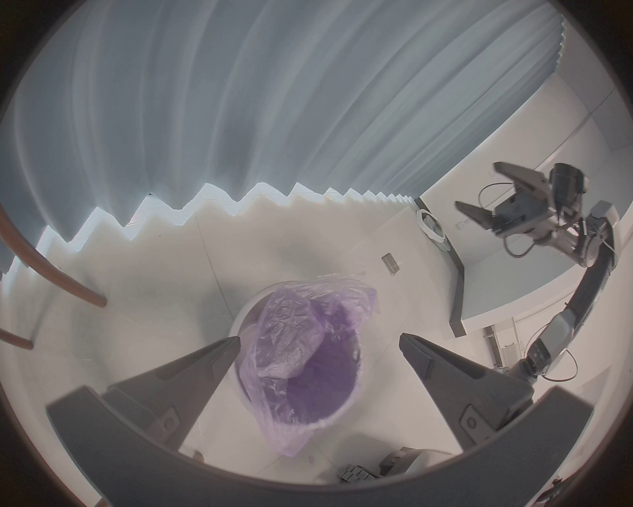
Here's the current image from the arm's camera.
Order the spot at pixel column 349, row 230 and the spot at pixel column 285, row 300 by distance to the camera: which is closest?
spot at pixel column 285, row 300
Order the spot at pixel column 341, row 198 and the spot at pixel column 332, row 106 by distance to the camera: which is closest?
spot at pixel column 332, row 106
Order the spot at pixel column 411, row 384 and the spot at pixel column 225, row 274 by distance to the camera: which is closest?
spot at pixel column 225, row 274
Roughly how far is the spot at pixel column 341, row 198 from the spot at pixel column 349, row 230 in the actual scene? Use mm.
258
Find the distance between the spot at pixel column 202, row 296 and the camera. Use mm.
404
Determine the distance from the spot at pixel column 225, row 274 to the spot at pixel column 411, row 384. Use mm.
865
